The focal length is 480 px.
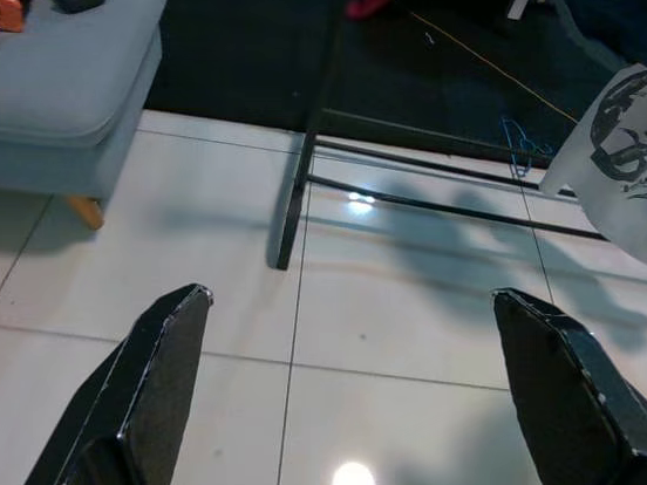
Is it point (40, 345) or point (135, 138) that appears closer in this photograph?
point (40, 345)

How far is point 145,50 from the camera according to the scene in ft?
2.595

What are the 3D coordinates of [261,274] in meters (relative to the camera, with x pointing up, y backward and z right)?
(-0.060, -0.904, -0.116)

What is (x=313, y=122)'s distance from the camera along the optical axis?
3.252ft

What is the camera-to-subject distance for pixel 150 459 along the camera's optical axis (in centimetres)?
7.7

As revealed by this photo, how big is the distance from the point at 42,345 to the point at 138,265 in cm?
19.9

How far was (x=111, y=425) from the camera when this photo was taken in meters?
0.069

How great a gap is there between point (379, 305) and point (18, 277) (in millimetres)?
645

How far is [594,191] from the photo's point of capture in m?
0.869

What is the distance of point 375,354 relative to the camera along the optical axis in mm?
849

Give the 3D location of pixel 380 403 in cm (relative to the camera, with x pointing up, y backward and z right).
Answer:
(-27.0, -80.7, 9.5)

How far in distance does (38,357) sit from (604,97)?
101.0 cm

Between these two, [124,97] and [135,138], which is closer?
[124,97]

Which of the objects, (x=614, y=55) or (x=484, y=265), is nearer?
(x=614, y=55)

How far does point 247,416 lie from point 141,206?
46.1cm

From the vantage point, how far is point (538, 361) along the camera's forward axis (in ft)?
0.300

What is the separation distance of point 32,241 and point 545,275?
1.013 metres

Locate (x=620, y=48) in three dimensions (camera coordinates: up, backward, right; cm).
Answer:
(28.0, -68.3, 42.8)

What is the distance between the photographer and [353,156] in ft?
3.673

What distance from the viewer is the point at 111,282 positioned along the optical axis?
0.852 metres
